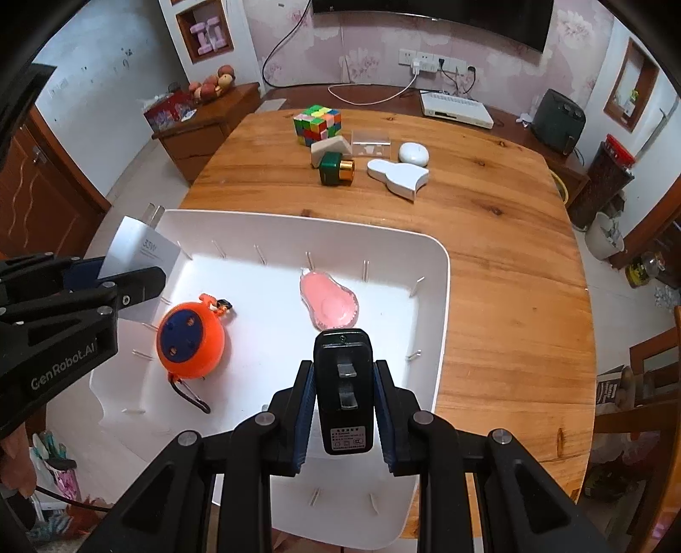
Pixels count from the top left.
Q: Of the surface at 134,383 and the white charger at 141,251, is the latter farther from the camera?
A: nope
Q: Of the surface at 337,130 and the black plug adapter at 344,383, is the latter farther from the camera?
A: nope
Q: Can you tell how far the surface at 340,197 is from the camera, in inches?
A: 12.9 in
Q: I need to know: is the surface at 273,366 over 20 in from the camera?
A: nope
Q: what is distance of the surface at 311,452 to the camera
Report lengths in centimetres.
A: 21.7 cm
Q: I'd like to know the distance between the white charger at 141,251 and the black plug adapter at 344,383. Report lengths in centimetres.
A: 12.7 cm
